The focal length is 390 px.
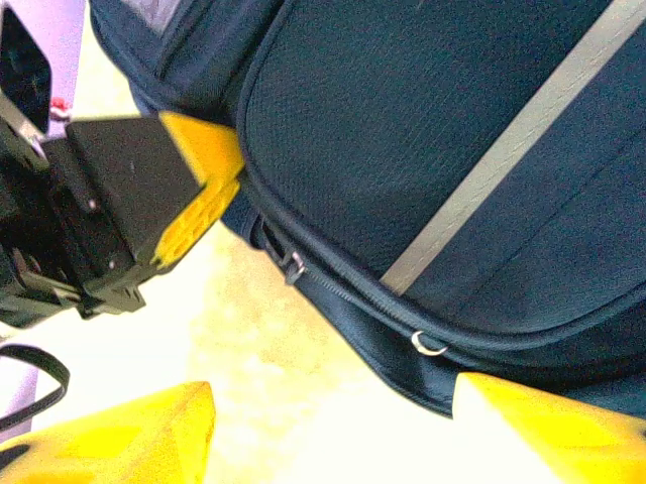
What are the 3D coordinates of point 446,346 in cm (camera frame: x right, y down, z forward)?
(4.9, 4.2, 15.8)

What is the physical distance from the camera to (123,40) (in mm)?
218

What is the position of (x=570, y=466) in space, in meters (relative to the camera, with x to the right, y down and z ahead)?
(0.035, 0.032, 0.056)

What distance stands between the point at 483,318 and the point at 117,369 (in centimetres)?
39.1

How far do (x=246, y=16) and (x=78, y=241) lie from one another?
0.125 metres

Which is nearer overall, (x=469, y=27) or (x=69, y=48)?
(x=469, y=27)

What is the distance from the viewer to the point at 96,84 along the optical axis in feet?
1.596

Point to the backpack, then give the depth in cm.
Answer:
(404, 132), 15.1 cm

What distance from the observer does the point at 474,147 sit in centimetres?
14.1

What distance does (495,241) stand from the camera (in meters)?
0.139

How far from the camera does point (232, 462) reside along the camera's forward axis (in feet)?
0.990

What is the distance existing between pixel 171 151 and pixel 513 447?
14.9 cm

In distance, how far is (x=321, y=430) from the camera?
261 mm

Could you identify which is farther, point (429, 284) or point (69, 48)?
point (69, 48)

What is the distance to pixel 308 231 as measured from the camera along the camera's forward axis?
16.8 centimetres

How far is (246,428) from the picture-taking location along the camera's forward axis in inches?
11.71

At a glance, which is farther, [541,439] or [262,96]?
[262,96]

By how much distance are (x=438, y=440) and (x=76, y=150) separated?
22.7 centimetres
